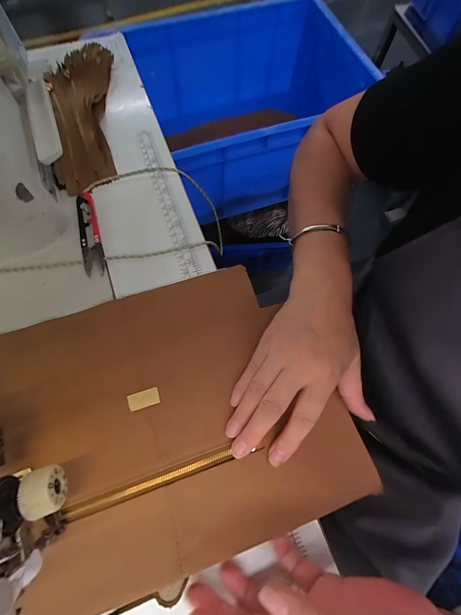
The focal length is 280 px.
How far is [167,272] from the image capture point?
30.6 cm

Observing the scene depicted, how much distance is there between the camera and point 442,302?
228mm

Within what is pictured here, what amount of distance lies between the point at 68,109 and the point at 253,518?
49.9 centimetres

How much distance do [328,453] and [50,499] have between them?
218mm

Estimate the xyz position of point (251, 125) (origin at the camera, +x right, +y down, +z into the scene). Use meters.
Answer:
(0.057, -0.489, 0.756)

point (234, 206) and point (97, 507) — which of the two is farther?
point (234, 206)

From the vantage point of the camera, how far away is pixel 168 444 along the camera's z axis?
0.811 feet

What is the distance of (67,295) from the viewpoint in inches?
11.40

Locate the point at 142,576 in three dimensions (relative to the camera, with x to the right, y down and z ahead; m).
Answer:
(-0.065, 0.201, 0.210)

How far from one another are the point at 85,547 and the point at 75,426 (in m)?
0.09

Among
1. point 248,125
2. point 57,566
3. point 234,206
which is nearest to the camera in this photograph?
point 57,566

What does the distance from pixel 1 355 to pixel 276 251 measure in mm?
667

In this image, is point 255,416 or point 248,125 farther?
point 248,125

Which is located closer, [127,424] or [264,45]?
[127,424]

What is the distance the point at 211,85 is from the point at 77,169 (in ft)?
1.84

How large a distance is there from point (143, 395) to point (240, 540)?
5.43 inches

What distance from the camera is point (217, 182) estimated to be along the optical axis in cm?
53.6

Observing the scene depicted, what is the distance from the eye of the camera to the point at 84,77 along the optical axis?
374mm

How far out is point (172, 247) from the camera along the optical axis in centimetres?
31.7

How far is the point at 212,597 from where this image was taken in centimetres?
20.4

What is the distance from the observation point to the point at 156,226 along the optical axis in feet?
1.07

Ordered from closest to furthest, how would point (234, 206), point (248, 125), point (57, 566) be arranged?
point (57, 566), point (234, 206), point (248, 125)

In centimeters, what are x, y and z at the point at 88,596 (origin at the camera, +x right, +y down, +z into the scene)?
(-10.4, 21.2, 20.6)
